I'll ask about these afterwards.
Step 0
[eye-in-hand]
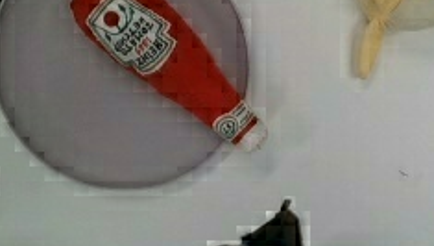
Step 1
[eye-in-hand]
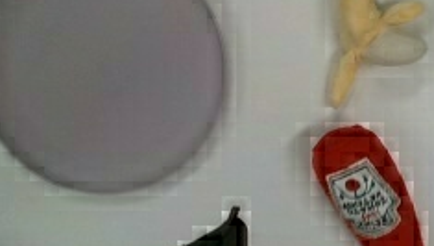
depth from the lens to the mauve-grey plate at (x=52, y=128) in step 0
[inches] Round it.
22 inches

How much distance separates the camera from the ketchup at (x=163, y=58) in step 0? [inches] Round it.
20 inches

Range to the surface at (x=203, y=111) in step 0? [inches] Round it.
21 inches

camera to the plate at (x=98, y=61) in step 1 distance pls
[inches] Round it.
21 inches

